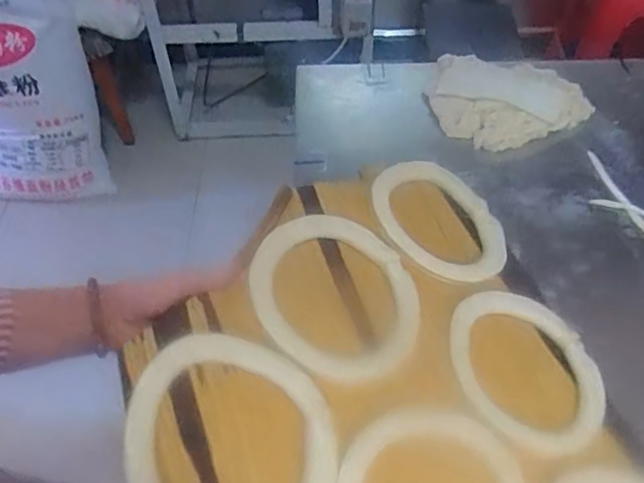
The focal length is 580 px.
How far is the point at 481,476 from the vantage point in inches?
17.90

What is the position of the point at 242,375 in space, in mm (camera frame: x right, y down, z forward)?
(-64, 108, 462)

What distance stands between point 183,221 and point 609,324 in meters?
1.741

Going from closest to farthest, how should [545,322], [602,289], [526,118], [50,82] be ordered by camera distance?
[545,322]
[602,289]
[526,118]
[50,82]

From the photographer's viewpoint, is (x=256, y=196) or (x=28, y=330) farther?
(x=256, y=196)

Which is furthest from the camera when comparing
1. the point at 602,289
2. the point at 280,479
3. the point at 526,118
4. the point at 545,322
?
the point at 526,118

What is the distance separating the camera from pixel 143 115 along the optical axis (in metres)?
2.094

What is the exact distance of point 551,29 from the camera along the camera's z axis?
229.4 cm

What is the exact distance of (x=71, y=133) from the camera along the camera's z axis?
1705 millimetres

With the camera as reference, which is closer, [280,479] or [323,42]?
[280,479]

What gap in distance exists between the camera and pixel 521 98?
2.704 ft

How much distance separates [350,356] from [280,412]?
8.2 cm

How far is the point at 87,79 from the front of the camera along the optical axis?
1692 millimetres

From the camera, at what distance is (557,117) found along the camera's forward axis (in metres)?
0.831

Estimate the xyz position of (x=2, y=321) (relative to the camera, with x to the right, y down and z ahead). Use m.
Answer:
(-0.243, 0.061, 0.440)

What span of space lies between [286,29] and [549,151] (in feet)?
4.371

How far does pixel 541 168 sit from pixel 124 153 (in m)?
1.699

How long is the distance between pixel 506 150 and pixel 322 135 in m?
0.352

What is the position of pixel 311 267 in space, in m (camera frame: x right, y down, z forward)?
(-0.010, 0.025, 0.548)

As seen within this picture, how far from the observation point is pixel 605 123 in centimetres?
83.7

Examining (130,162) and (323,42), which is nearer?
(323,42)

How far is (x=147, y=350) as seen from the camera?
44.5 centimetres

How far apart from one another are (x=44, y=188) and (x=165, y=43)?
2.008ft
